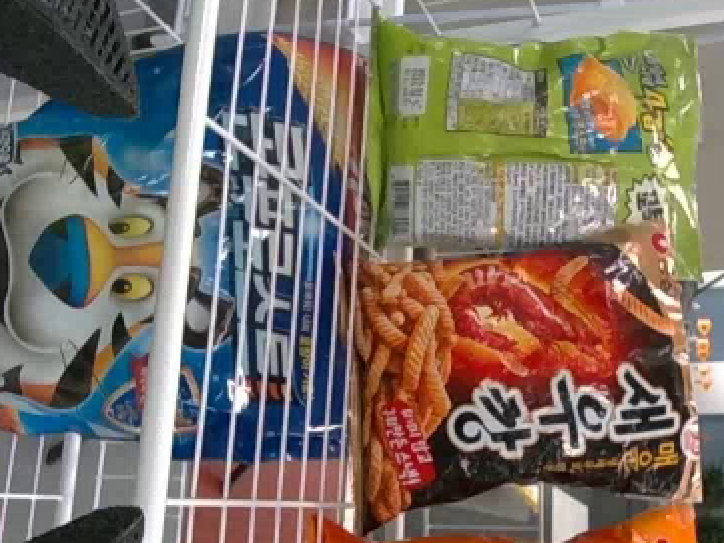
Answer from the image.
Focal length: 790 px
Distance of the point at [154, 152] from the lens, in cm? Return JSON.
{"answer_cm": 49.3}

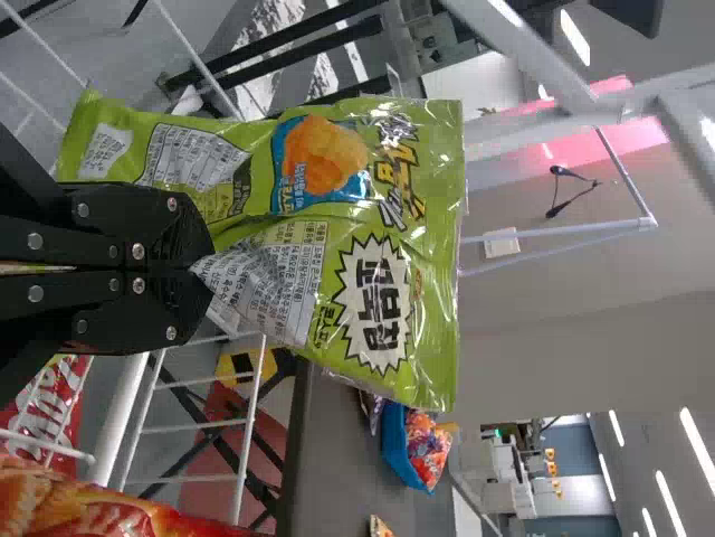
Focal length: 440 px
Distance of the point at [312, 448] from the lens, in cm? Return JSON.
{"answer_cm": 83.9}

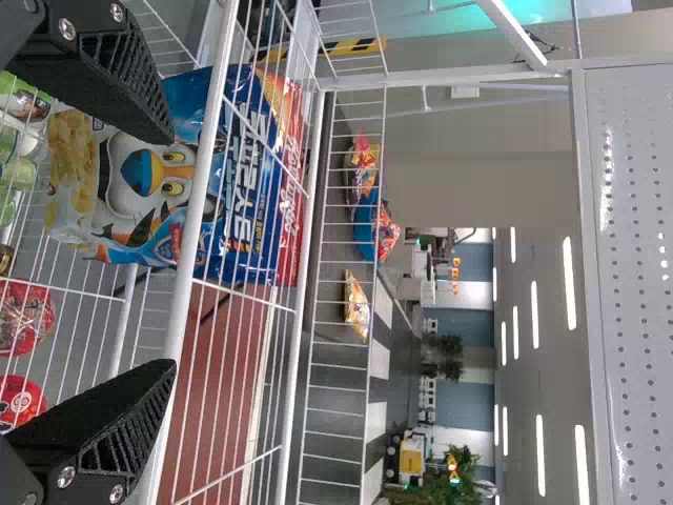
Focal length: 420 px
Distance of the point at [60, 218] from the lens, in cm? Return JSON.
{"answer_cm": 47.6}

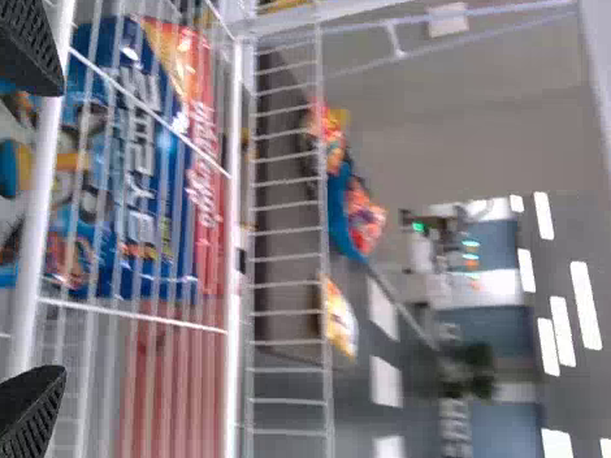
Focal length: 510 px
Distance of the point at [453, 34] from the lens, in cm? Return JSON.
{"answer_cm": 170.0}

